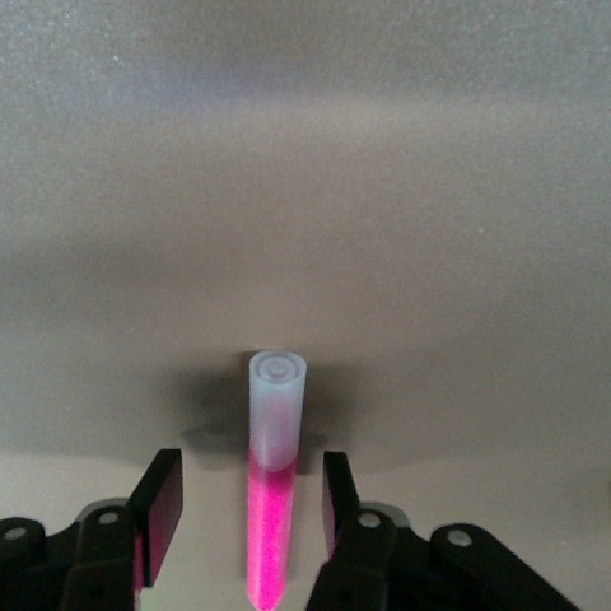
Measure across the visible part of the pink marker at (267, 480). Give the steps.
Real size ~ 1.5 cm
Opposite edges: (247, 480), (294, 481)
Size in pixels = sqrt((294 - 247)**2 + (481 - 480)**2) = 47 px
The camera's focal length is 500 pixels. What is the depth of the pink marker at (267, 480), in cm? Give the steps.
Distance = focal length * real size / size in pixels = 500 * 1.5 / 47 = 16.0 cm
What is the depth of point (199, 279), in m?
0.13
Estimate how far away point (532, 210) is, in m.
0.11
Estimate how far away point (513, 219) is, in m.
0.11
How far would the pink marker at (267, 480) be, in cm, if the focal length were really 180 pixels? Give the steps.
Distance = focal length * real size / size in pixels = 180 * 1.5 / 47 = 5.7 cm
